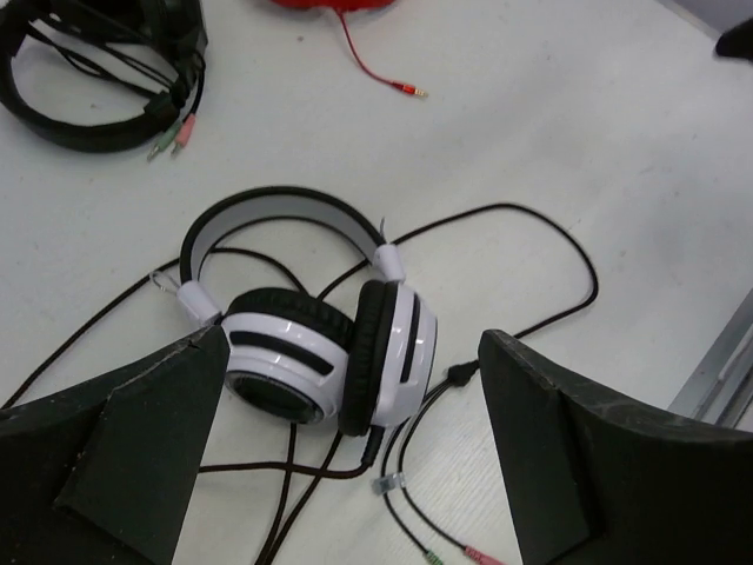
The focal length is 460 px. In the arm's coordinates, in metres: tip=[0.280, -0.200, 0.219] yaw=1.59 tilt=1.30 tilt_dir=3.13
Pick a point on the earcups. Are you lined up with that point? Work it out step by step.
Earcups: at (318, 353)
Spot straight below the gripper: (334, 405)
Offset right in the image ≈ -0.011 m
Offset up in the image ≈ 0.024 m
Image right, in the arm's axes = (cos(yaw), sin(yaw)) = (cos(1.59), sin(1.59)) = (-0.019, 1.000)
Image up, in the arm's axes = (-sin(yaw), cos(yaw)) = (-1.000, -0.019)
Move = offset right · image right + offset up · image up = -0.011 · (-0.019, 1.000) + 0.024 · (-1.000, -0.019) = (-0.024, -0.011) m
Target = tip + move = (0.280, -0.200) + (-0.024, -0.011) = (0.256, -0.211) m
Distance to move = √((-0.024)² + (-0.011)²) = 0.026 m
Lined up (within 0.02 m)? 0.026 ≥ 0.02, so no
